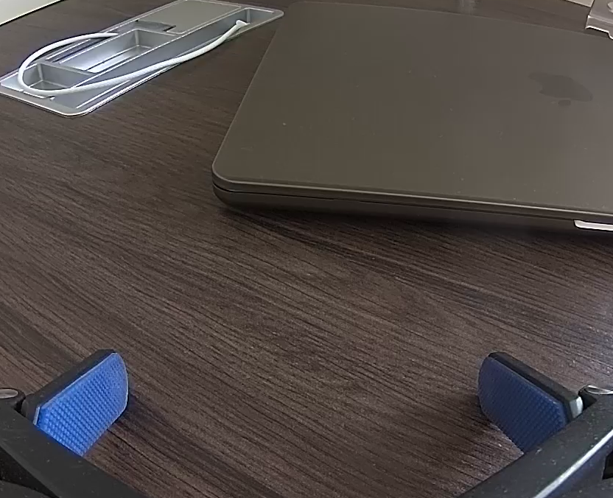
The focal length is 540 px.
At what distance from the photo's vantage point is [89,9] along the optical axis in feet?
1.477

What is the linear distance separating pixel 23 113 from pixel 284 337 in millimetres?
227

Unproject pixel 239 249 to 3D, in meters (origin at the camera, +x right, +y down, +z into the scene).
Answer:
(-0.024, 0.000, 0.196)

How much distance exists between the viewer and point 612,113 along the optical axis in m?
0.240

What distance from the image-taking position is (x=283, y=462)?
0.134 meters

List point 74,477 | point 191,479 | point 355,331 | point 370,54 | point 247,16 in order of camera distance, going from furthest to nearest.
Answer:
1. point 247,16
2. point 370,54
3. point 355,331
4. point 191,479
5. point 74,477

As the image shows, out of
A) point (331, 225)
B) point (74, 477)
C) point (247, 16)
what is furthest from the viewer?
point (247, 16)

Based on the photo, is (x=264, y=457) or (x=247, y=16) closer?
(x=264, y=457)

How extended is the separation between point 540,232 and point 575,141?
0.050m

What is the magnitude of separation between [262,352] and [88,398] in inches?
2.57

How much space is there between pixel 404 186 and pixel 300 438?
95 mm

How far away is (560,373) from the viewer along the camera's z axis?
0.152 meters

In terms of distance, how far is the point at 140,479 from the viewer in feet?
0.422

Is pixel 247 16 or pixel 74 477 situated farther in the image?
pixel 247 16

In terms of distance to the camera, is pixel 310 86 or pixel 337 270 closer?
pixel 337 270

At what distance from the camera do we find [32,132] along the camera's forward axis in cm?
26.7

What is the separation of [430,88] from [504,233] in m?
0.083

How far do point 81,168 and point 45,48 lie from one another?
188 mm

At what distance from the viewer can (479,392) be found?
5.40 inches

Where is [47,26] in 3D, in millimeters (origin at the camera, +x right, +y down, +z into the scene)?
(-232, -199, 422)

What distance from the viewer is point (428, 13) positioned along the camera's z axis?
32.1 centimetres

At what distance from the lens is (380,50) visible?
274mm

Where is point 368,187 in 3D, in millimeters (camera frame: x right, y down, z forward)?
(21, -21, 189)
